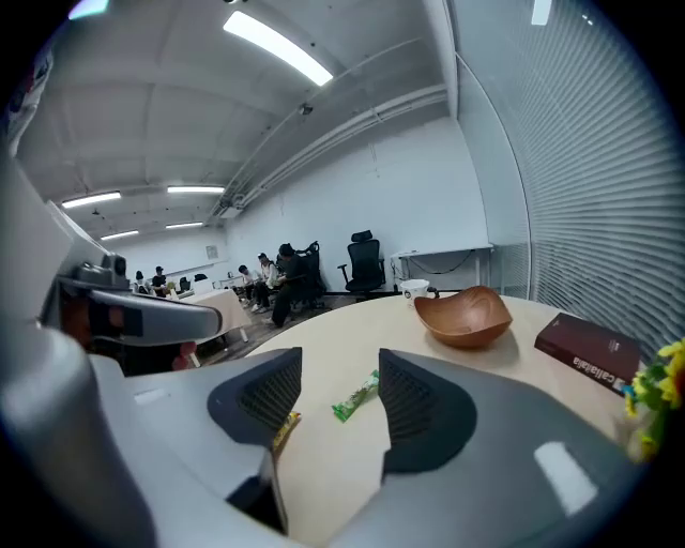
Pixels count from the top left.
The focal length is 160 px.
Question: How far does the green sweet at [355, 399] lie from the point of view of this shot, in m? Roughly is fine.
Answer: 0.2 meters or so.

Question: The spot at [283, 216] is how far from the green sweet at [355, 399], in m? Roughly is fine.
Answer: Around 4.2 meters.

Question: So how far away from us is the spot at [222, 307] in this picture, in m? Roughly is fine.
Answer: Roughly 1.8 meters.

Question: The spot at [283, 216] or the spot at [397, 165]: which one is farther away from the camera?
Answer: I think the spot at [283, 216].

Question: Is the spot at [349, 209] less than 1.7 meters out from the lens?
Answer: No.

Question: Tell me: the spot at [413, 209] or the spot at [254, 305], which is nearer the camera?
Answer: The closer one is the spot at [413, 209].

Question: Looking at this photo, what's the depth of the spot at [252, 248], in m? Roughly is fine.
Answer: Depth: 4.9 meters.

